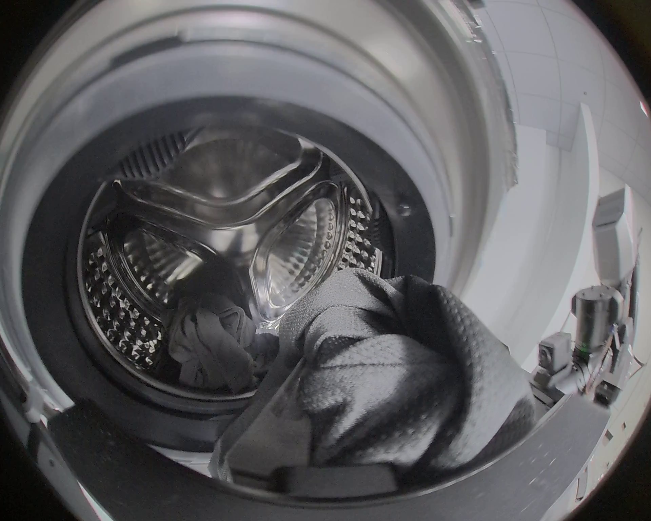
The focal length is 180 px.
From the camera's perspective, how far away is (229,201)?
0.896 feet

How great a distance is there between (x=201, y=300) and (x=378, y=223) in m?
0.318

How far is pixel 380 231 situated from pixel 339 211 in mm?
283

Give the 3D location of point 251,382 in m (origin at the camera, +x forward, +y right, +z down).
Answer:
(0.217, -0.107, 0.182)

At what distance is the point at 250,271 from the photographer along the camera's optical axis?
1.119 ft

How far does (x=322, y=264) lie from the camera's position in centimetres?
45.7

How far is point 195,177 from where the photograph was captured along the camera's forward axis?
0.786 ft

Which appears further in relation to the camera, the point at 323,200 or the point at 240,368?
the point at 323,200

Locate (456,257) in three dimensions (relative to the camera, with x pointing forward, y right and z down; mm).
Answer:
(159, 140, -2)

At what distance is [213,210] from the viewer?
0.873ft

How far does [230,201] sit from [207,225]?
0.059 m

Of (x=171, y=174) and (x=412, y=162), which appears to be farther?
(x=171, y=174)

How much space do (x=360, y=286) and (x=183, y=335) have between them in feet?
0.861

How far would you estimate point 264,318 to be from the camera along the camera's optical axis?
0.409 m

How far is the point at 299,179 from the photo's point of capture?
334mm

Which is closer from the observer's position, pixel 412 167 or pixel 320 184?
pixel 412 167

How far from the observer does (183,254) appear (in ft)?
0.914

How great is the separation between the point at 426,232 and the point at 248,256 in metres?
0.312

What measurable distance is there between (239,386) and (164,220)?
0.292 metres

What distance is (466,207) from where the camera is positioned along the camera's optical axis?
121 mm

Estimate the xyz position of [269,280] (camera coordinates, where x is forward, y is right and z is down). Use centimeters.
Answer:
(37.6, -12.0, 4.5)

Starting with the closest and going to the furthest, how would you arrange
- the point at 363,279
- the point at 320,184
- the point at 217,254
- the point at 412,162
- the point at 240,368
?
the point at 412,162 → the point at 363,279 → the point at 240,368 → the point at 217,254 → the point at 320,184

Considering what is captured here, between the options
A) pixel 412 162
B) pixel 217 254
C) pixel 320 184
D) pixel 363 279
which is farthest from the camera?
pixel 320 184
